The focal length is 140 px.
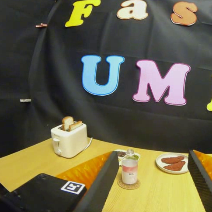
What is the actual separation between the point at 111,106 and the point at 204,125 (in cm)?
62.4

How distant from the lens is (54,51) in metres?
1.084

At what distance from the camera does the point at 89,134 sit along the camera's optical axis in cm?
102.8

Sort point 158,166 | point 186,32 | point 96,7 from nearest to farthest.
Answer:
point 158,166
point 186,32
point 96,7

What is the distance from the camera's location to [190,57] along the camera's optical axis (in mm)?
723

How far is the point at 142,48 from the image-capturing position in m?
0.828

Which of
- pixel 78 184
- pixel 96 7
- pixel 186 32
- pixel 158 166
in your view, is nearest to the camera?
pixel 78 184

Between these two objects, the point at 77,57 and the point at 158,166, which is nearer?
the point at 158,166

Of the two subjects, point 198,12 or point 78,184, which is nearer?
point 78,184

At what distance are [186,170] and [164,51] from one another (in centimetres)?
79.6

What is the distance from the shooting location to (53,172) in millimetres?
536

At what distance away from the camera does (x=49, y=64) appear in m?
1.111

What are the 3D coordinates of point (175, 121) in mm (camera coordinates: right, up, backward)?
(422, -119, -802)

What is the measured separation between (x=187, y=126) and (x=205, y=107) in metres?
0.181

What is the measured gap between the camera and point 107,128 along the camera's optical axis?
970mm

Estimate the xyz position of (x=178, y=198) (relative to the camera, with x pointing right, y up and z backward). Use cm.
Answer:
(20.8, -39.2, -36.2)

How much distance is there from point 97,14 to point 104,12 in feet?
0.198

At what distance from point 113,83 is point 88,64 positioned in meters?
0.254

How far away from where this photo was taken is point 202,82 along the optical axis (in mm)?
713

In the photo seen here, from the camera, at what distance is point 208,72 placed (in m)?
0.689

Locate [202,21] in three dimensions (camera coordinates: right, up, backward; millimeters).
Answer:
(604, 678, -652)

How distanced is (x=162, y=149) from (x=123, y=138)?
0.264 metres
